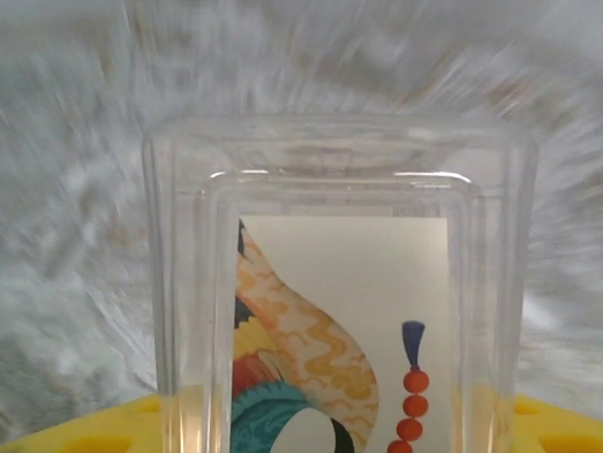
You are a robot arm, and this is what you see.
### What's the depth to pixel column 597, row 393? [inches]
9.1 in

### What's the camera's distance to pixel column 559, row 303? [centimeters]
24.2 cm

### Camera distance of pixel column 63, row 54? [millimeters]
298 mm

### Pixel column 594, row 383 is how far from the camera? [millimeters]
232 mm

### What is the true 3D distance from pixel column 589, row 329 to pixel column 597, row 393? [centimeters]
3.5 cm

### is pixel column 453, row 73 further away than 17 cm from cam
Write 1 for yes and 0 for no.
1

